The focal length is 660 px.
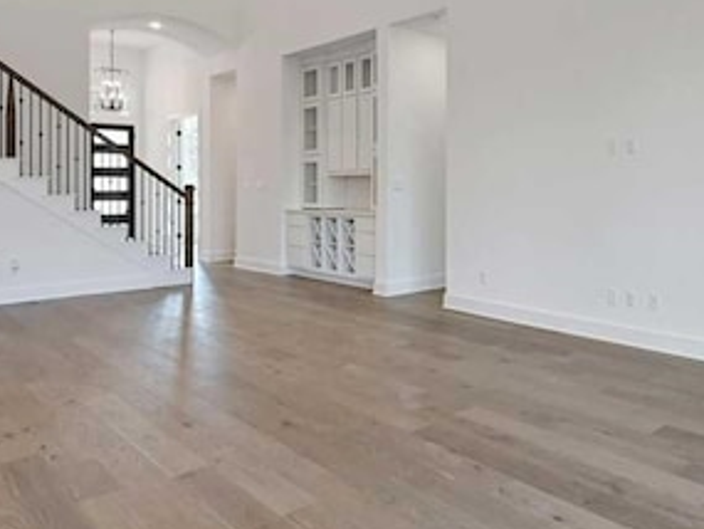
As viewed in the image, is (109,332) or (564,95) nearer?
(564,95)

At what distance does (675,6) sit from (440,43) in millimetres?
3416

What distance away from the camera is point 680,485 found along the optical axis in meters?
2.38

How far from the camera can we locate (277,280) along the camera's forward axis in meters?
8.37

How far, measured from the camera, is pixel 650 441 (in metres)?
2.81

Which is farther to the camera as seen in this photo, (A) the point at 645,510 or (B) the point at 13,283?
(B) the point at 13,283

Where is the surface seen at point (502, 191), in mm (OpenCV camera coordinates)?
(1317, -631, 5470)

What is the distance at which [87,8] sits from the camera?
8.65m

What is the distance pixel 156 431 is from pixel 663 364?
285cm

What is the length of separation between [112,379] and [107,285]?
3.65m

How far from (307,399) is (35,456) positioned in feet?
3.87

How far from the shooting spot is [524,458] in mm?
2749

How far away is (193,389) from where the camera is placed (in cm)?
404

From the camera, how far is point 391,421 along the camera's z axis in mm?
3303

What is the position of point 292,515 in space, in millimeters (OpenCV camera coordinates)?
(-161, 833, 2464)

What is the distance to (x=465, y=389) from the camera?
3720 mm

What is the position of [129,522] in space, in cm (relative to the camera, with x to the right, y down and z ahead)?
(-69, 83, 253)

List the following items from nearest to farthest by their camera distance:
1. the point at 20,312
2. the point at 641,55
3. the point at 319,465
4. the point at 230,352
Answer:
the point at 319,465 < the point at 641,55 < the point at 230,352 < the point at 20,312

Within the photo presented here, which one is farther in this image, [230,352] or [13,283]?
[13,283]

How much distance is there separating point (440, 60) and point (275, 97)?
8.60 feet

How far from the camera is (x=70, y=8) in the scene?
8.56 m

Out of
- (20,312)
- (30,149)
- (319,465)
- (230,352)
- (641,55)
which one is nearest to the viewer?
(319,465)

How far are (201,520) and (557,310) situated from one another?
10.9 feet
